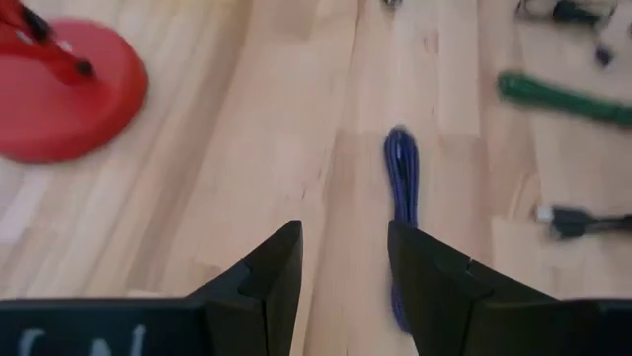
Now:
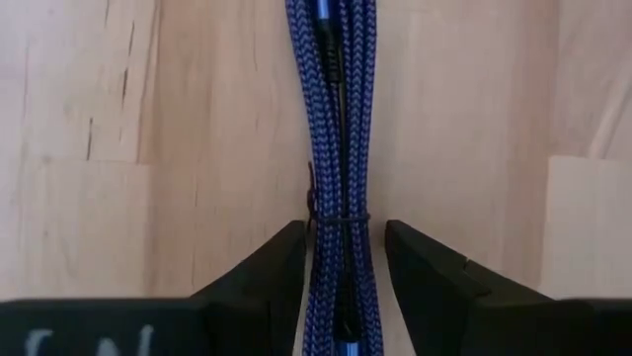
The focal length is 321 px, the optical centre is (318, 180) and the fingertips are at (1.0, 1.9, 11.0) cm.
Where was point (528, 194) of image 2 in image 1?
[484, 234]
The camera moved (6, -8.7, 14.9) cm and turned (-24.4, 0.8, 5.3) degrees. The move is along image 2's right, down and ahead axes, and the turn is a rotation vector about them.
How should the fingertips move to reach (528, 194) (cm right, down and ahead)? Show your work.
In image 1: (484, 234)
Lens distortion: small
Without the rotation = (484, 234) rotated by (24.4, -0.8, -5.3) degrees = (481, 79)
Shift in y = 79 - 194 = -115 px
Pixels from centre = 79 - 180 = -101 px
Depth = (focal length * move down - pixels from centre * move ahead) / shift = (321 * (-8.7) - (-101) * 14.9) / (-115) = (-2792.7 - (-1504.9)) / (-115) = -1287.8 / (-115) = 11.2 cm
Right of the camera = (x - centre x) * depth / focal length = (528 - 318) * 11.2 / 321 = 7.3 cm
Down from the camera = (y - centre y) * depth / focal length = (194 - 180) * 11.2 / 321 = 0.5 cm
From the fingertips = (right, down, depth) - fingertips = (7.3, 0.5, 11.2) - (1.0, 1.9, 11.0) = (6.3, -1.4, 0.2) cm
Between the fingers? no
